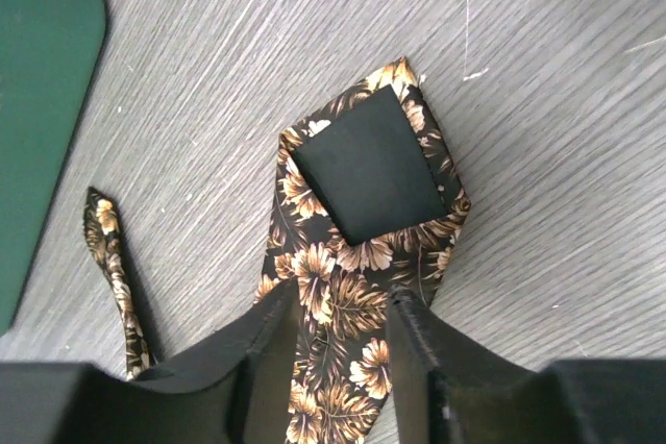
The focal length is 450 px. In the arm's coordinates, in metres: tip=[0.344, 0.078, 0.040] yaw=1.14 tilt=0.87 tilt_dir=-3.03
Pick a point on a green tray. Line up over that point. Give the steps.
Green tray: at (5, 34)
Going straight down, the gripper lands at: (368, 279)
Offset right in the picture ≈ -0.146 m
Offset up in the picture ≈ 0.096 m
Picture right, in the arm's axes = (cos(yaw), sin(yaw)) = (cos(1.14), sin(1.14)) = (0.418, 0.909)
Picture up, in the arm's axes = (-sin(yaw), cos(yaw)) = (-0.909, 0.418)
Move = offset right · picture right + offset up · picture up = -0.146 · (0.418, 0.909) + 0.096 · (-0.909, 0.418) = (-0.148, -0.093) m
New position = tip + move = (0.344, 0.078) + (-0.148, -0.093) = (0.196, -0.015) m
Length of the move = √((-0.148)² + (-0.093)²) = 0.175 m
Already lined up (within 0.02 m)? 0.175 ≥ 0.02, so no
